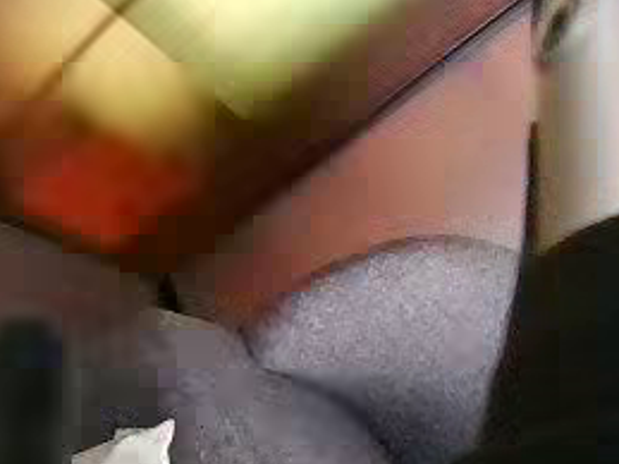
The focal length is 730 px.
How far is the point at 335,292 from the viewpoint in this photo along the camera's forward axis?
36.42 inches

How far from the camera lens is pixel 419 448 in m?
1.141

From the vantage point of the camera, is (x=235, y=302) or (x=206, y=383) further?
(x=235, y=302)

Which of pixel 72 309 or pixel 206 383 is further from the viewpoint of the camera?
pixel 72 309

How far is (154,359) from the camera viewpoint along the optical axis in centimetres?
74.8

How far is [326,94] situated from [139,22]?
44.2cm

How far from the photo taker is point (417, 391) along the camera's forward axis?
110.7 centimetres

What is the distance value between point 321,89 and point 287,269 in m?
0.359

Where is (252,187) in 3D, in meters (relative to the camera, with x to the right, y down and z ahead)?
(-0.125, -0.091, 1.584)

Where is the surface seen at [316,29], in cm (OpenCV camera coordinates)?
(0.5, -34.5, 136.2)

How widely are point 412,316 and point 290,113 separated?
598 millimetres

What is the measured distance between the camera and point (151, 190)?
1435 millimetres

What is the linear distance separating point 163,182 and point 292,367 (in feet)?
2.030

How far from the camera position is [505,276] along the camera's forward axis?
109.2 centimetres

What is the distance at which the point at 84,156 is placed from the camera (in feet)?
4.234

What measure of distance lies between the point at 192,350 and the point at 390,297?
0.307 meters

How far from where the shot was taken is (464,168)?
1.436 meters

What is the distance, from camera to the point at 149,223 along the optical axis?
1499mm

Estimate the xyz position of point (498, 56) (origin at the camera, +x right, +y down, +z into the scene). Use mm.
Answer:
(331, -307, 1454)

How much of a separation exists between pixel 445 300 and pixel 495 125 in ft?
1.628
